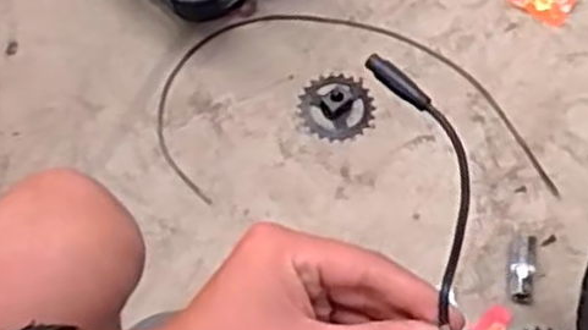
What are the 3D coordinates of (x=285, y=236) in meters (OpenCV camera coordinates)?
(-0.004, 0.030, 0.371)

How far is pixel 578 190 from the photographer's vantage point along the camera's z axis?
98.6 cm

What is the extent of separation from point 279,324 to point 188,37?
756 millimetres

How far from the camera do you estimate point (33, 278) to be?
0.46 meters

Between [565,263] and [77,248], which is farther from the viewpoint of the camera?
[565,263]

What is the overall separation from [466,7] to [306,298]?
789 millimetres

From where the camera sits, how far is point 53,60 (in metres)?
1.06

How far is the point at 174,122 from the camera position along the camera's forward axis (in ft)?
3.34

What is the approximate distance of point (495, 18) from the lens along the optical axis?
1.08 m

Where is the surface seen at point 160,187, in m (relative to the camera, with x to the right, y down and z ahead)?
(-0.148, 0.025, 0.987)

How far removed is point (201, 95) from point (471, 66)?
322mm

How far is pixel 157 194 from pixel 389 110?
28.2cm

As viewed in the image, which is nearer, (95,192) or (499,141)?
(95,192)

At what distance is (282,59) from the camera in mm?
1055

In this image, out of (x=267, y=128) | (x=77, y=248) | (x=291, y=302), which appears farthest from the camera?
(x=267, y=128)

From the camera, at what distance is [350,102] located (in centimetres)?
102.3

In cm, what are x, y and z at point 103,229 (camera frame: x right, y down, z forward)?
(-10.6, 3.6, 49.4)

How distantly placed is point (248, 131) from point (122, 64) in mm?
174

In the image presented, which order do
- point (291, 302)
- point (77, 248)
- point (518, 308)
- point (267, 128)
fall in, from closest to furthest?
point (291, 302) → point (77, 248) → point (518, 308) → point (267, 128)

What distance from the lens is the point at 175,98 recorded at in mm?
1033

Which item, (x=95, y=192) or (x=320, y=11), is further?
(x=320, y=11)

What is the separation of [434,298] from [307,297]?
53 millimetres

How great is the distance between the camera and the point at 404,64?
105.1 centimetres
